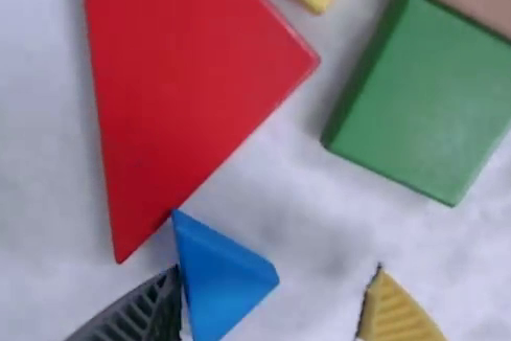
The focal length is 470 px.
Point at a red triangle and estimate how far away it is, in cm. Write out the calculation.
Pixel: (172, 76)
Opposite edges: (97, 106), (303, 81)
Size in the image = √((303 - 97)² + (106 - 81)²) = 208 px
True size ≈ 4.5 cm
Distance from the camera = focal length × true size / size in the image = 470 × 4.5 / 208 = 10.2 cm
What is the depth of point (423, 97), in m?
0.10
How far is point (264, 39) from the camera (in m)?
0.10
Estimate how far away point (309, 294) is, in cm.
13.2
